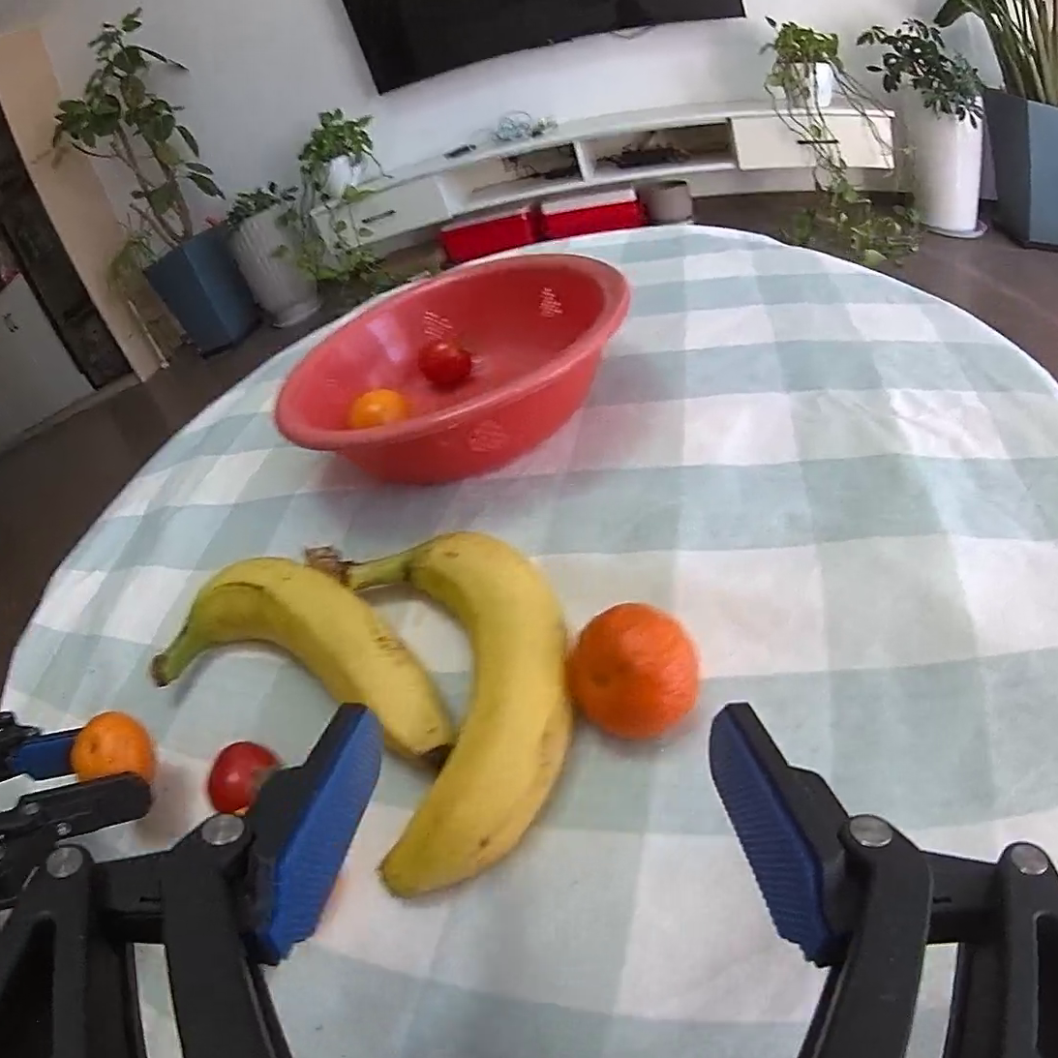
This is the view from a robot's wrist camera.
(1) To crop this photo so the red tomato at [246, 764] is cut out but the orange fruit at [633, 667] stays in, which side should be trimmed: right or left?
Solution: left
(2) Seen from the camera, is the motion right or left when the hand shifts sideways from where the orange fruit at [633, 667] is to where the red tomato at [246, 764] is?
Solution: left
